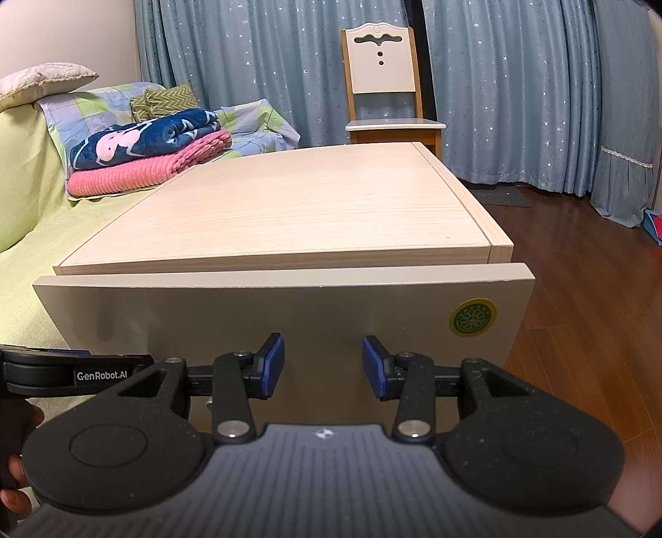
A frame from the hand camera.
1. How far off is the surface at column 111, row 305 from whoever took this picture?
150 mm, roughly.
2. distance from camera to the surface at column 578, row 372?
About 495 mm.
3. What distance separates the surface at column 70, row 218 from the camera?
Around 567 mm.
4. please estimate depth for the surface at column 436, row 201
Maybe 203 mm.
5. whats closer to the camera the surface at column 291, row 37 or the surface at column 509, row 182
It looks like the surface at column 291, row 37 is nearer.
